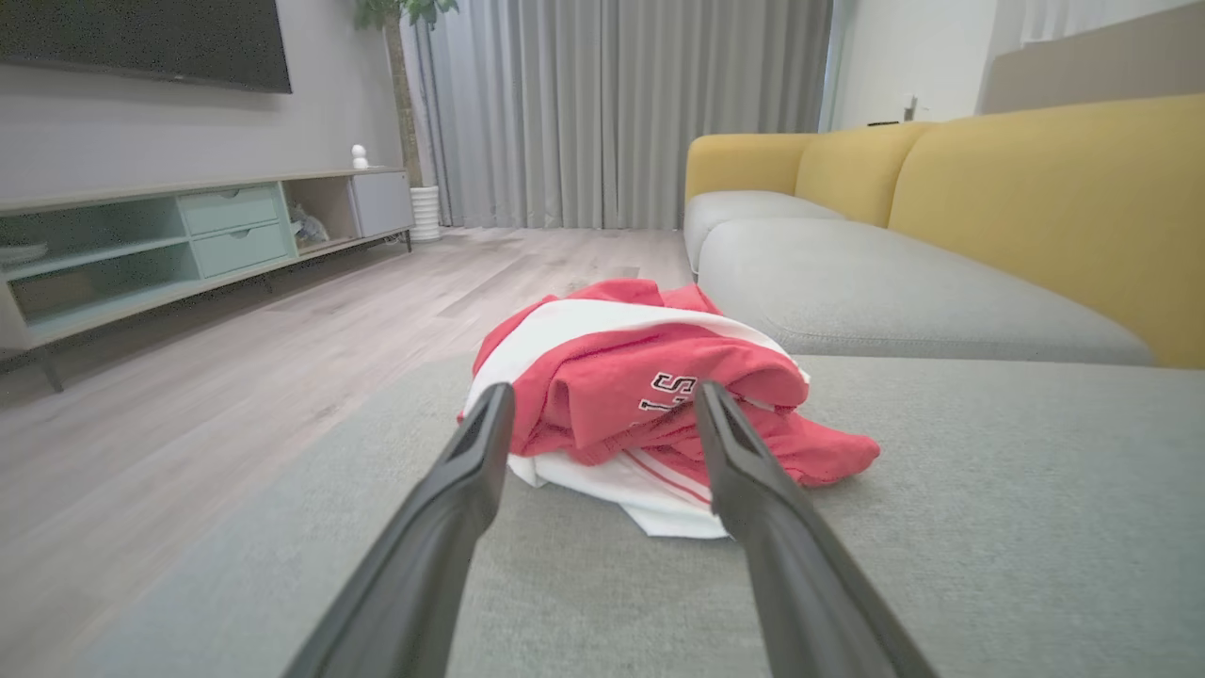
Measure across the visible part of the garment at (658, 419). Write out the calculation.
Real size ≈ 13.0 cm
Edges: (585, 493), (750, 328)
Size in pixels = √((750 − 585)² + (493 − 328)²) = 233 px
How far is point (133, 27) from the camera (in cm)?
144.5
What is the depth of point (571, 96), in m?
3.341
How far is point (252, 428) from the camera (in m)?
1.032
